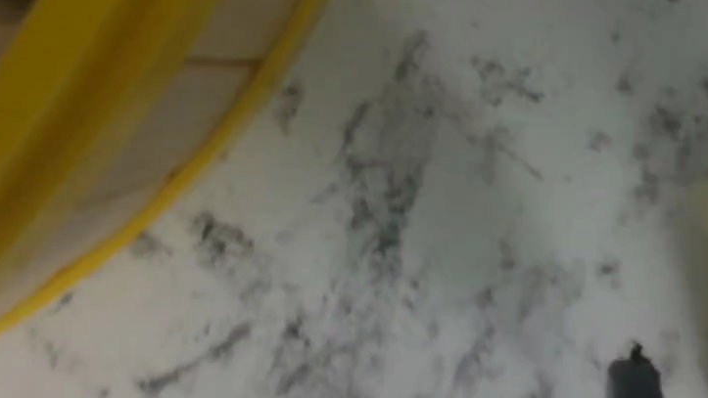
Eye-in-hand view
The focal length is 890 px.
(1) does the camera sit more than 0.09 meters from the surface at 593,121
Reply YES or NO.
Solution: YES
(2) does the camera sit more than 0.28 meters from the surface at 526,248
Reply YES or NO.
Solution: NO
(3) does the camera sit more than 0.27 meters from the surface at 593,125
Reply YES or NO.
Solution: NO
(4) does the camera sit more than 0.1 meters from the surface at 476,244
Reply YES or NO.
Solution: YES
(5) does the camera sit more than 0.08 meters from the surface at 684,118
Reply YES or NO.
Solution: YES
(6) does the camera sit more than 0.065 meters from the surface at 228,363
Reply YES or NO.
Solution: YES
